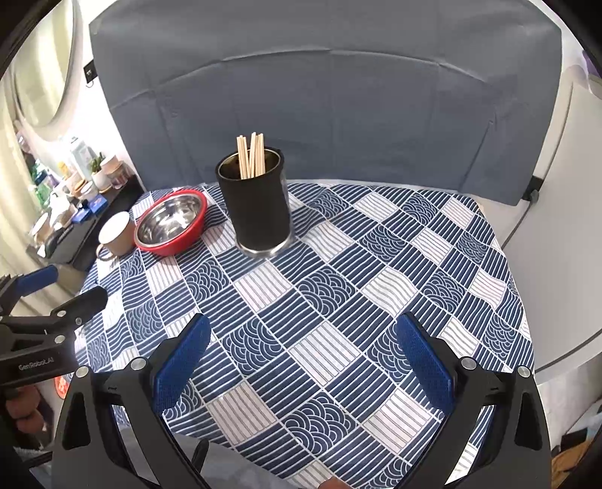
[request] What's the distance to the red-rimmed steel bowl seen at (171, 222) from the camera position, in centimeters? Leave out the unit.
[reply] 46.5
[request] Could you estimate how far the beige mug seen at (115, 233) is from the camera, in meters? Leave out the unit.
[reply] 0.401
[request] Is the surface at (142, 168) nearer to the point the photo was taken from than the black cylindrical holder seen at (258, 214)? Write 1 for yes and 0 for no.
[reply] 0
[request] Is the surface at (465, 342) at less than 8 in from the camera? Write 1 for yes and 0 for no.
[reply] 0
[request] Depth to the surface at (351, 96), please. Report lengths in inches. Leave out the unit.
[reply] 14.5
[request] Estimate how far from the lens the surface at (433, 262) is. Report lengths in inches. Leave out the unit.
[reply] 15.0
